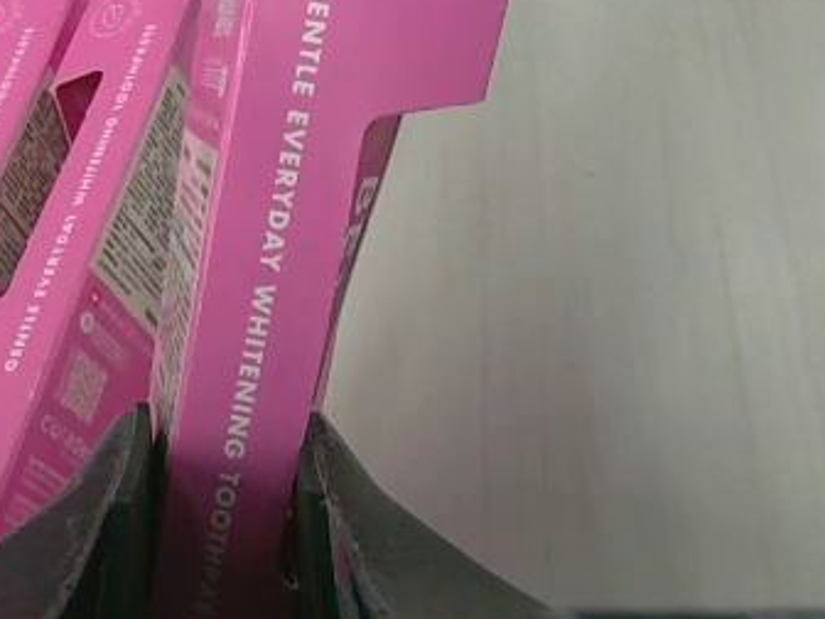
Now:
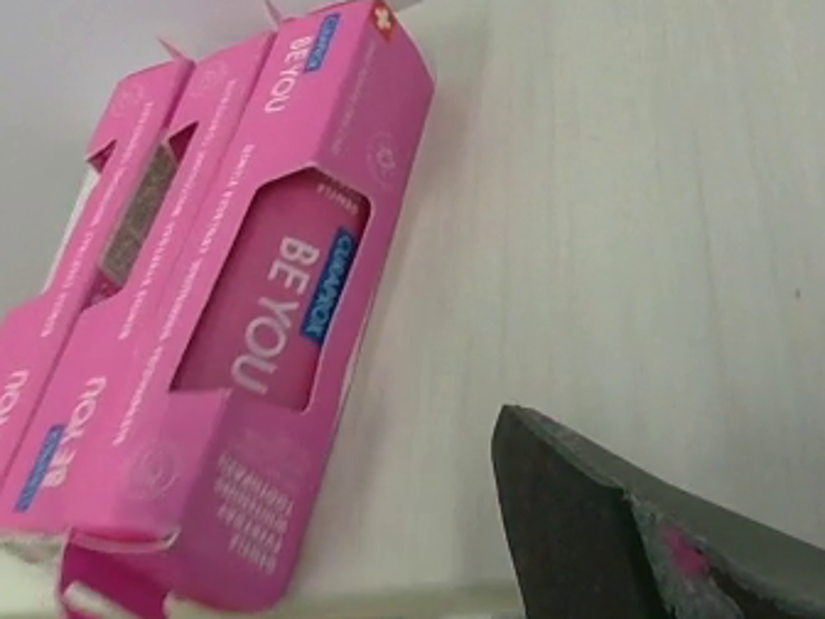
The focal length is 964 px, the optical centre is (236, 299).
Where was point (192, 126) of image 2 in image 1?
[94, 76]
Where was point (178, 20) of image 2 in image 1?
out of view
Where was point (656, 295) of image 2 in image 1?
[677, 390]
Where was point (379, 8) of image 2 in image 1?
out of view
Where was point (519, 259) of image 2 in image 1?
[502, 311]
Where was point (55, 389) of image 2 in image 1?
out of view
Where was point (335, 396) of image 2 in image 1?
hidden
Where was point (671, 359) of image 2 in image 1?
[698, 475]
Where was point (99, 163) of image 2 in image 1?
out of view
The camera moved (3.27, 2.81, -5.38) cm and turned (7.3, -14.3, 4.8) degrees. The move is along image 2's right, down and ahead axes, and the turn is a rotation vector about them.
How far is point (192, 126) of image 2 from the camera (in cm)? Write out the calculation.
Match in image 1: (94, 76)
Lens distortion: small
Without the rotation = (94, 76) rotated by (-7.3, 14.3, -4.8) degrees = (324, 206)
Parallax in x = 324 - 192 = 132 px
Pixels from centre = 324 - 236 = 88 px
Depth = (focal length · move right - pixels from centre · move ahead) / parallax = (964 · 3.27 - 88 · (-5.38)) / 132 = (3152.28 - (-473.44)) / 132 = 3625.72 / 132 = 27.5 cm
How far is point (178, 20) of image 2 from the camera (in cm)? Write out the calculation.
Match in image 1: out of view, so can't triangulate
Estimated depth ≈ 34.1 cm
